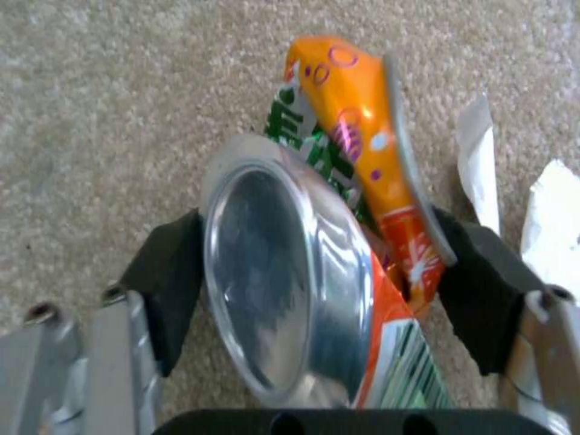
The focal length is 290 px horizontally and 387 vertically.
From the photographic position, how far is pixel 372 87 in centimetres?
10.4

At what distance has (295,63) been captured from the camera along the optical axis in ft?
0.369

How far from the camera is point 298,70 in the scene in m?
0.112

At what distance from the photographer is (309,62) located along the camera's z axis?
4.32 inches
